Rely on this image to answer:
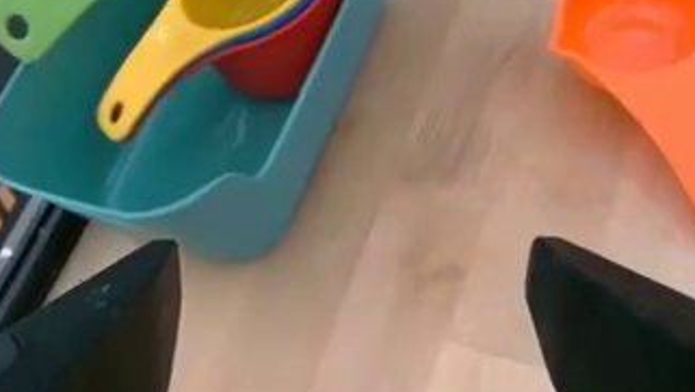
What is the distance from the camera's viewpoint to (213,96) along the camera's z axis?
38.1 centimetres

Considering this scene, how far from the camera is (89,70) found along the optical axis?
0.358 meters

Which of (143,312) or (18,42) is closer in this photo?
(143,312)

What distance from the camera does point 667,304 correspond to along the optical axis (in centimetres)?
8.4

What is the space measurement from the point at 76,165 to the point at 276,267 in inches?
4.83

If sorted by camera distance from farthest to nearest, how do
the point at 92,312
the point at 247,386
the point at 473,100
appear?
the point at 473,100 → the point at 247,386 → the point at 92,312

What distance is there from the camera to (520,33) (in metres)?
0.337

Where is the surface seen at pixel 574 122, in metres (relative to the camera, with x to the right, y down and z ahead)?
(0.096, -0.032, 0.305)

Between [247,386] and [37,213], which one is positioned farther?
[37,213]

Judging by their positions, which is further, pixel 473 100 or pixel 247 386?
pixel 473 100

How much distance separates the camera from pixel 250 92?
0.359 m

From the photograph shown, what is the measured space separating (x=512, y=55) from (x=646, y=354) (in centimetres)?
26.9

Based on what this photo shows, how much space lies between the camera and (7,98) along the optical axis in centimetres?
32.2

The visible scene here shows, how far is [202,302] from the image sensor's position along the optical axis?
32.9cm

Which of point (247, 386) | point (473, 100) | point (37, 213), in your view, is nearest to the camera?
point (247, 386)

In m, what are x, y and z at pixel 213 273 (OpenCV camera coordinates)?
(-0.065, 0.037, 0.333)

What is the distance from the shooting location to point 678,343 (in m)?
0.075

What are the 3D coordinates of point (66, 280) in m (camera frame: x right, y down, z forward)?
(-0.151, 0.045, 0.367)

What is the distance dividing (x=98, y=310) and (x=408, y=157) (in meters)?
0.257

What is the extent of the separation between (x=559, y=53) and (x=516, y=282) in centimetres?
9.4

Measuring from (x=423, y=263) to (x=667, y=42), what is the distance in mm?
137

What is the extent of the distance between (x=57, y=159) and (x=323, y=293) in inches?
6.00

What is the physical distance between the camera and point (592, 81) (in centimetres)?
28.8
